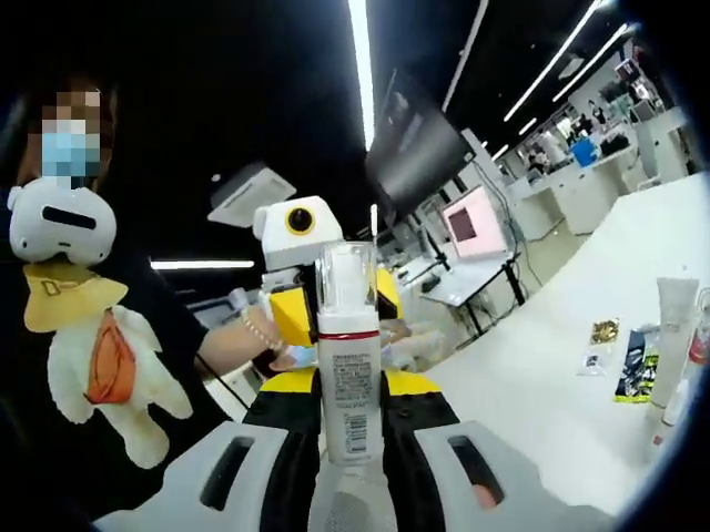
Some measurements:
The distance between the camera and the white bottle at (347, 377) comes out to 10cm.
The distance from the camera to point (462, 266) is 87cm.
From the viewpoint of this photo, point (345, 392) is 9cm away.
